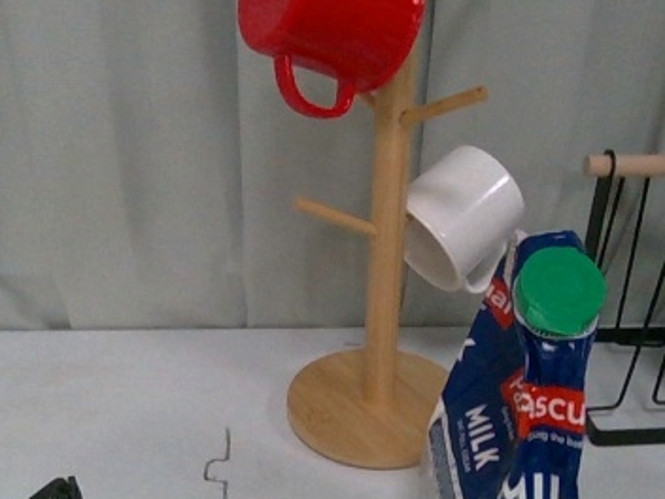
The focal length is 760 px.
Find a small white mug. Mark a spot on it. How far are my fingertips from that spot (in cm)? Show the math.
Where the fingertips would meet: at (375, 486), depth ≈ 10.2 cm
Small white mug: at (463, 203), depth ≈ 44.6 cm
Ahead = object depth − fingertip depth = 44.6 − 10.2 = 34.4 cm
Right of the fingertips ≈ 8.3 cm
Down from the fingertips ≈ -9.5 cm
Total distance = √(ahead² + right² + down²) = √(34.4² + 8.3² + (-9.5)²) = 36.6 cm
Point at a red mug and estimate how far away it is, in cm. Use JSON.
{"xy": [333, 2], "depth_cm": 33.6}
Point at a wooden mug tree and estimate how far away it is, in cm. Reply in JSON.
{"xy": [361, 401], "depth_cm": 51.6}
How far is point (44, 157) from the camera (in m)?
0.50
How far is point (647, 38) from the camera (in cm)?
48.6
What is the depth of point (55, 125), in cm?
49.1
